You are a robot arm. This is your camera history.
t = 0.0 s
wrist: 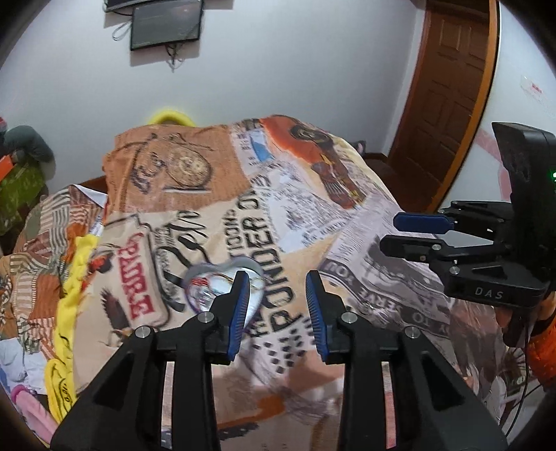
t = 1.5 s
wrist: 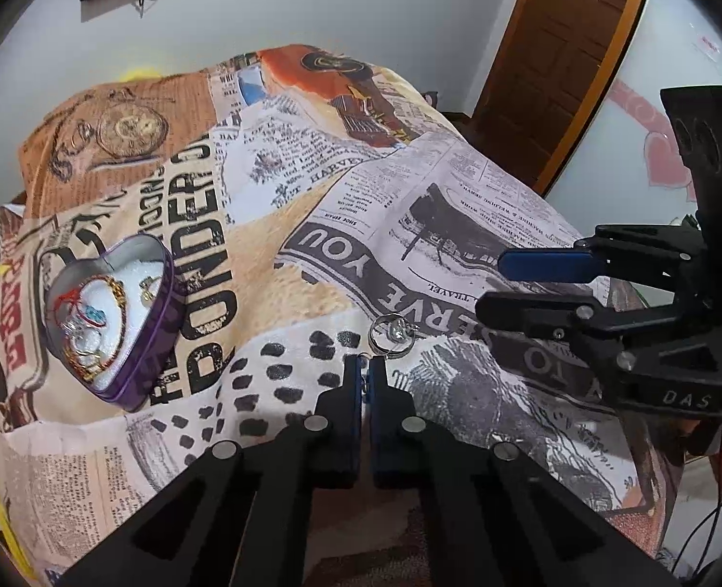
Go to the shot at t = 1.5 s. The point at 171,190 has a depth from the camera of 0.20 m.
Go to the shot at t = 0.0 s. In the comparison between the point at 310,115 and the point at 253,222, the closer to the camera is the point at 253,222.
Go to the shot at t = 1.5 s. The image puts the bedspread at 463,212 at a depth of 0.23 m.
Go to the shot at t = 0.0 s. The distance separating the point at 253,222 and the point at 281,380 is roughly 0.24 m.
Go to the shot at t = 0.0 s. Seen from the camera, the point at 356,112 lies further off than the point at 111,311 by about 1.43 m.
